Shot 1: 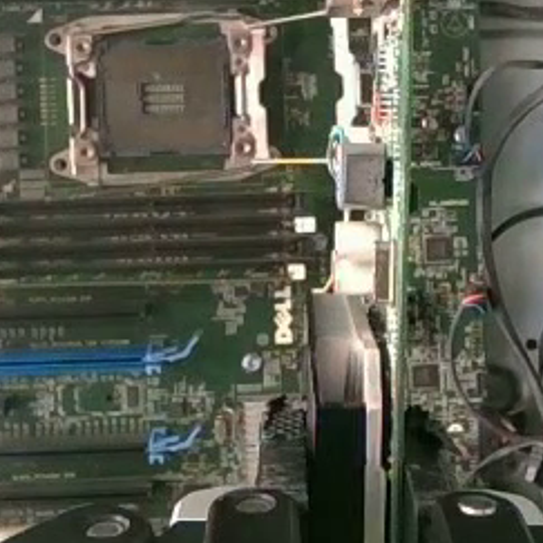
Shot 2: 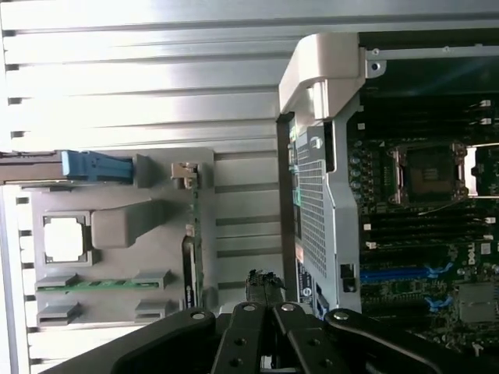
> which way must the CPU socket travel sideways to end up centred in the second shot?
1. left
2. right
1.
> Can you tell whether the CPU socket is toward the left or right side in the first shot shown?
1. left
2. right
1.
